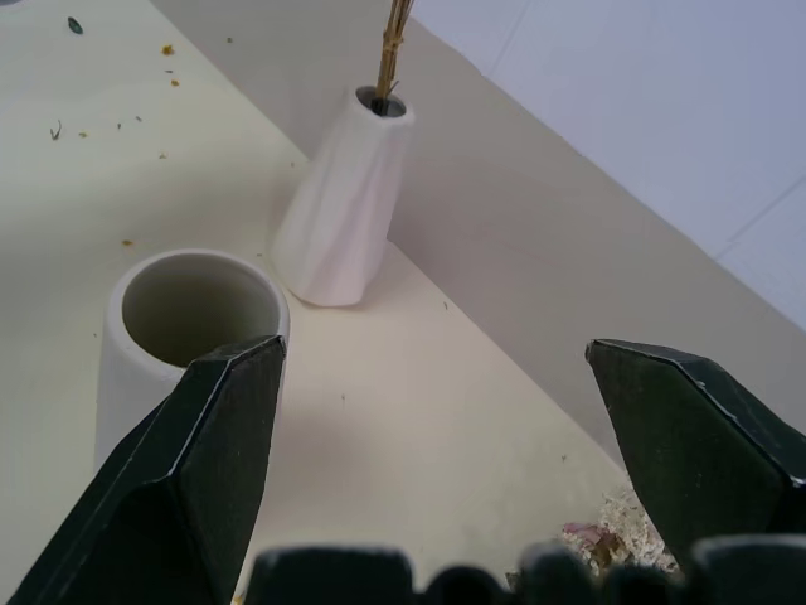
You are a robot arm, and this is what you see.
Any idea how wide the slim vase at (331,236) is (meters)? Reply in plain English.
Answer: Looks like 0.059 m.
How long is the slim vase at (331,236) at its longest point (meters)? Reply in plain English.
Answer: It measures roughly 0.150 m.
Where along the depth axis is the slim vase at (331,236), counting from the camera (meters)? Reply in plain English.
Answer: Roughly 0.323 m from the viewpoint.
